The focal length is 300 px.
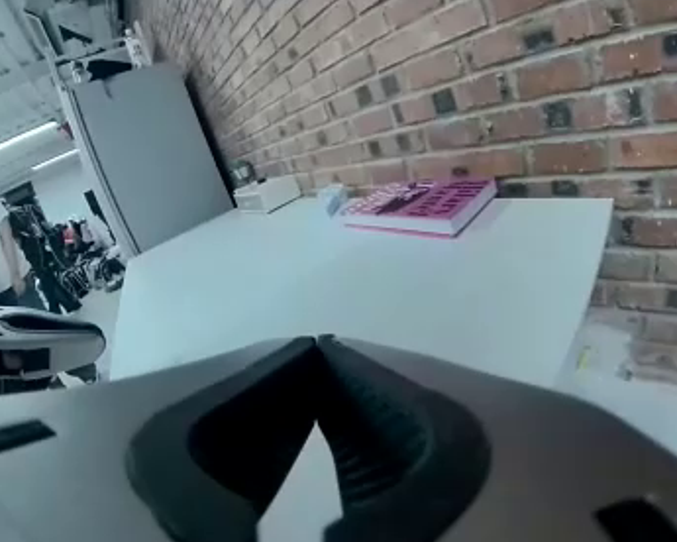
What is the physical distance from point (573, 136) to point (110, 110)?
150.1 cm

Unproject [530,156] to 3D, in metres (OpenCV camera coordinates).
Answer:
(0.299, -0.159, 0.392)

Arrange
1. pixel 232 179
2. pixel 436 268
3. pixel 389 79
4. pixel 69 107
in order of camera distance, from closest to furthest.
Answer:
pixel 436 268, pixel 389 79, pixel 69 107, pixel 232 179

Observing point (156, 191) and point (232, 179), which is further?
point (232, 179)

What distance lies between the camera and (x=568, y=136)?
0.334 m

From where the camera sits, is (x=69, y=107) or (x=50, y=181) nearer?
(x=69, y=107)

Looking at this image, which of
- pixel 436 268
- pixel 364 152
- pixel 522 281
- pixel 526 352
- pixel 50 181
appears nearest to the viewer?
pixel 526 352

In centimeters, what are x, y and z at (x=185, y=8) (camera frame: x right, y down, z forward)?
(-65.7, -108.4, 83.9)

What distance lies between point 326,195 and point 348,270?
1.057 ft

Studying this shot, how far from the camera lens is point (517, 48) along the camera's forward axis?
0.998 feet

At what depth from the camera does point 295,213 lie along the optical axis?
0.798 m

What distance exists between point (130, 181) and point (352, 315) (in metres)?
1.216

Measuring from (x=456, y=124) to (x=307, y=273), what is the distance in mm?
353

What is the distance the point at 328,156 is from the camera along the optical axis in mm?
742

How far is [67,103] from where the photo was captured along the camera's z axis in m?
0.801

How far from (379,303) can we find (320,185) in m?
0.591

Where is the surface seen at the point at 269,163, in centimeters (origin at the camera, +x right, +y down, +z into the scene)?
(-25.1, -38.4, 100.8)

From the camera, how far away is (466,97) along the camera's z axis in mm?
404

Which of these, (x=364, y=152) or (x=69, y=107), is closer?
(x=364, y=152)

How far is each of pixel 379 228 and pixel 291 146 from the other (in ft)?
1.669

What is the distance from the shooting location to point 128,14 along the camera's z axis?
4.939ft

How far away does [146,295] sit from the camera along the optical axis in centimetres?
60.6

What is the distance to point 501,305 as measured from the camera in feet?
0.877
